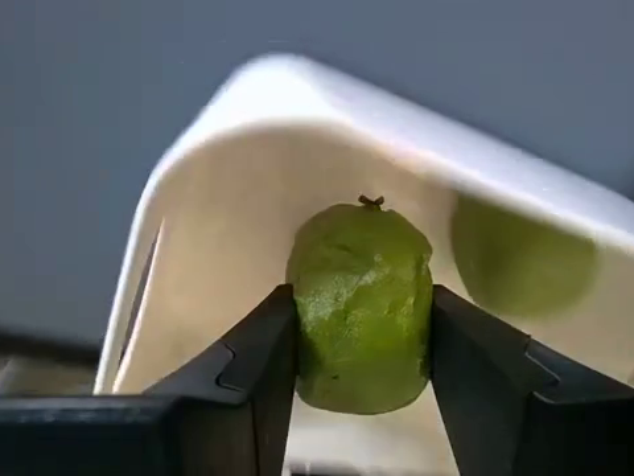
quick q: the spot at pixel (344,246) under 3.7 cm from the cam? no
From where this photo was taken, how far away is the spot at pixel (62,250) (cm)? 17.7 cm
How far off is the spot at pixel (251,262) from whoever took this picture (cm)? 17.3 cm
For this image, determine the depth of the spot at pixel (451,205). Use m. 0.167 m
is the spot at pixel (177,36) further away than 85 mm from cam yes
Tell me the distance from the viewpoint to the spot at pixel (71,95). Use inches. 5.6 in
